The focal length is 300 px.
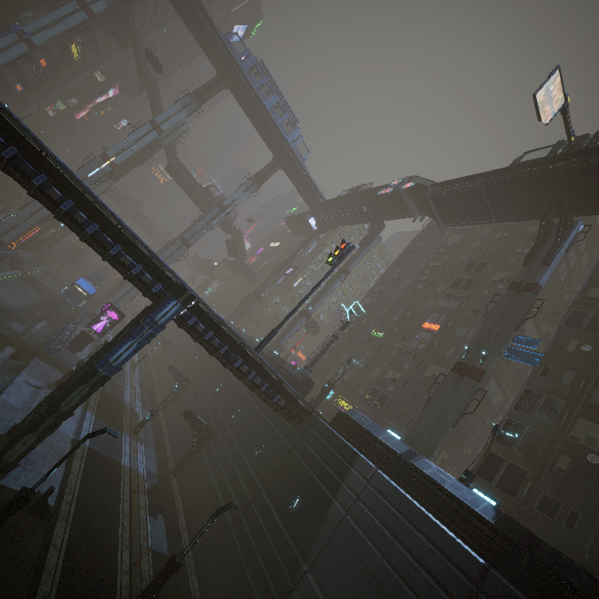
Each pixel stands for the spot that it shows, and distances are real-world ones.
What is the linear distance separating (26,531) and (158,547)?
783 centimetres

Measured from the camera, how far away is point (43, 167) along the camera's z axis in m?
13.2

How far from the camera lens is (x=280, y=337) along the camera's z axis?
1674 inches

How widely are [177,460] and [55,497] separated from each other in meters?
14.2

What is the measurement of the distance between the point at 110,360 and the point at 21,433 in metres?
4.84

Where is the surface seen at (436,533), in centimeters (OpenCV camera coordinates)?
(597, 1017, 1304)

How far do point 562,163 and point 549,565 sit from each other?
2662cm

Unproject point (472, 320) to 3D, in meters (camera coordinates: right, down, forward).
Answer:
(19.57, 2.39, 33.94)

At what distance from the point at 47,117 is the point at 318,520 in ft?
337

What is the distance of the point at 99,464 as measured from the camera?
65.5ft

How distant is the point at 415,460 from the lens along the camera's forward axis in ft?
54.3

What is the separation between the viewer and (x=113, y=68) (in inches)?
3105

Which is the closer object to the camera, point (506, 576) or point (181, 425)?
point (506, 576)

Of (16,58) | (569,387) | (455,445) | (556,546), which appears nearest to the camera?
(556,546)

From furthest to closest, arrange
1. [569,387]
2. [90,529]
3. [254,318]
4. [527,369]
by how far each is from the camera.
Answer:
[254,318]
[527,369]
[569,387]
[90,529]

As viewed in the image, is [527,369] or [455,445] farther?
[527,369]

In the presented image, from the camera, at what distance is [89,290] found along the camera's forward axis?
40562mm

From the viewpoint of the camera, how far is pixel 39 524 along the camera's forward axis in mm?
13484

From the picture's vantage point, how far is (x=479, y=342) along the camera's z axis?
76.8 feet

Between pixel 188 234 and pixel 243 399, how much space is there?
109 feet

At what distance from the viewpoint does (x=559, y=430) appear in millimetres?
21641

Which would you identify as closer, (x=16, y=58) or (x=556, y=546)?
(x=556, y=546)

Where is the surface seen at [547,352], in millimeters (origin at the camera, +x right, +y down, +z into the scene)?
(20846, 4436, 25125)
